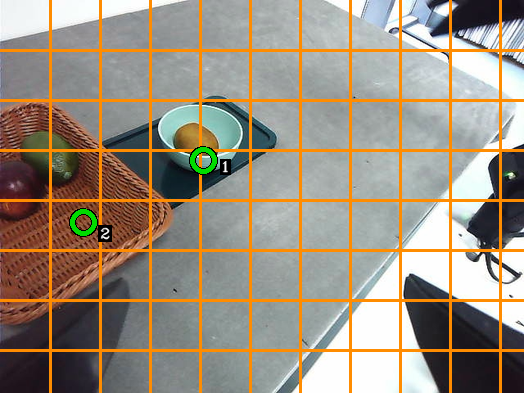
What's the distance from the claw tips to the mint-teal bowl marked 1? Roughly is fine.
~42 centimeters
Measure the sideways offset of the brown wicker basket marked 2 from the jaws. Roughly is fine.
left 23 centimeters
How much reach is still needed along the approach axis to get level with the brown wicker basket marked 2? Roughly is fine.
~31 centimeters
